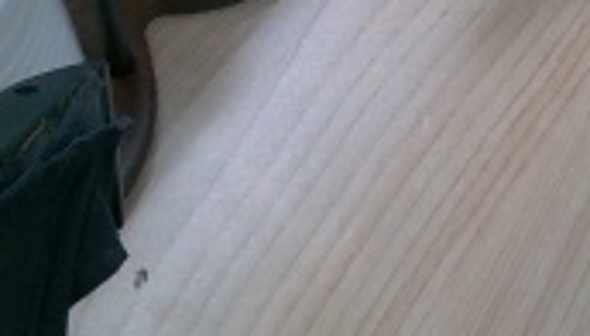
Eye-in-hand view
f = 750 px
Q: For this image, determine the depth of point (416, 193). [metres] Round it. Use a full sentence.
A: The z-distance from the camera to point (416, 193) is 0.21 metres.
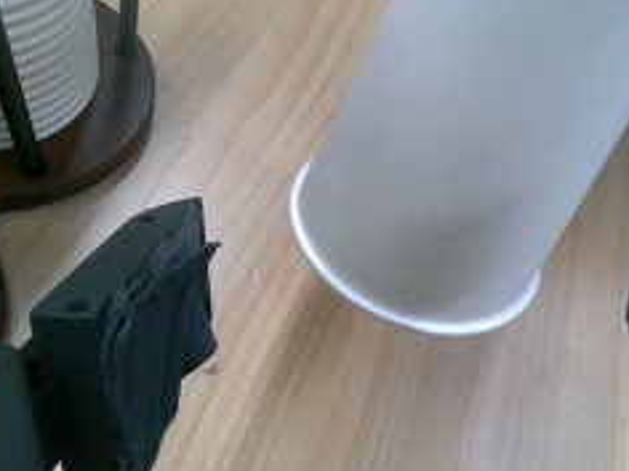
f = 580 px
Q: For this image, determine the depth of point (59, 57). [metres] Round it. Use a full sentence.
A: The z-distance from the camera to point (59, 57) is 0.18 metres.
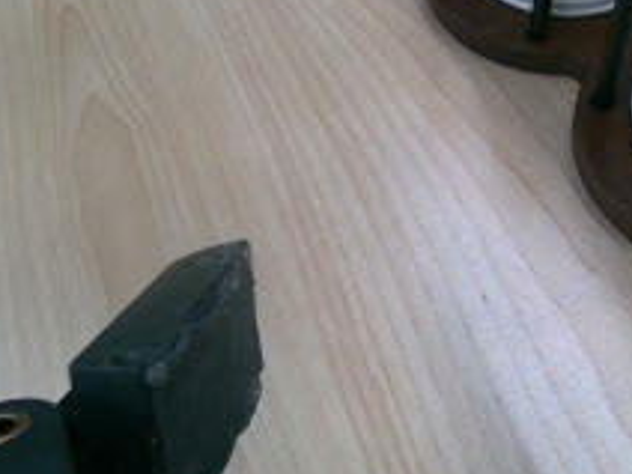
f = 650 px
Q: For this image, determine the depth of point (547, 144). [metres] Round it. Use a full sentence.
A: The z-distance from the camera to point (547, 144) is 0.21 metres.
